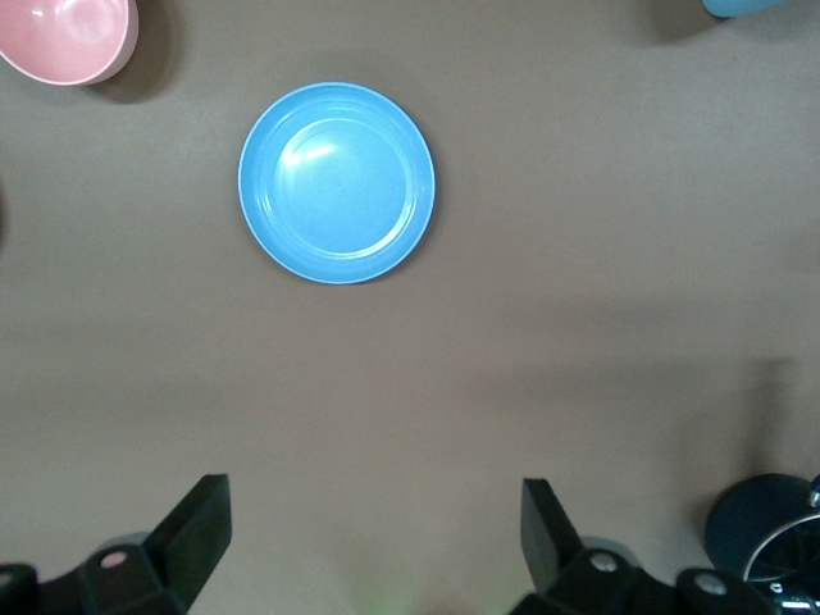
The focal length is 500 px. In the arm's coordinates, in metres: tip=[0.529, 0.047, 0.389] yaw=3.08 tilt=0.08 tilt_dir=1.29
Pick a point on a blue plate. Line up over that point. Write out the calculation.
Blue plate: at (337, 178)
Where the gripper would land: (406, 294)
Offset right in the image ≈ -0.068 m
Offset up in the image ≈ 0.124 m
Image right, in the arm's axes = (cos(yaw), sin(yaw)) = (cos(3.08), sin(3.08)) = (-0.998, 0.062)
Image up, in the arm's axes = (-sin(yaw), cos(yaw)) = (-0.062, -0.998)
Move = offset right × image right + offset up × image up = -0.068 × (-0.998, 0.062) + 0.124 × (-0.062, -0.998) = (0.060, -0.128) m
Target = tip + move = (0.529, 0.047) + (0.060, -0.128) = (0.589, -0.081) m
Length of the move = √(0.060² + (-0.128)²) = 0.141 m
Lined up already (within 0.02 m)? 0.141 ≥ 0.02, so no
